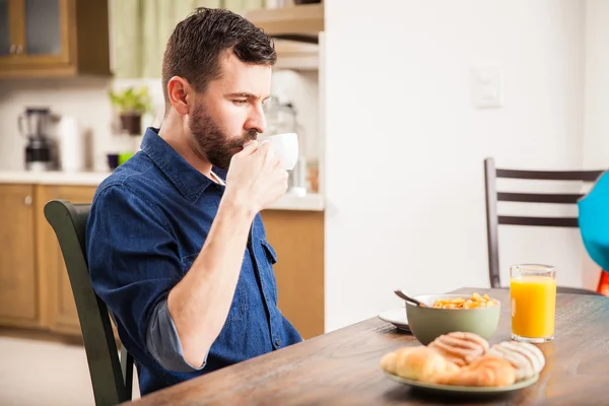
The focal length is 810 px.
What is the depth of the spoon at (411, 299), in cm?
114.7
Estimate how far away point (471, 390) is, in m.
0.888
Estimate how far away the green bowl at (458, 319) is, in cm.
110.4
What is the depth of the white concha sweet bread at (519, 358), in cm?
93.9
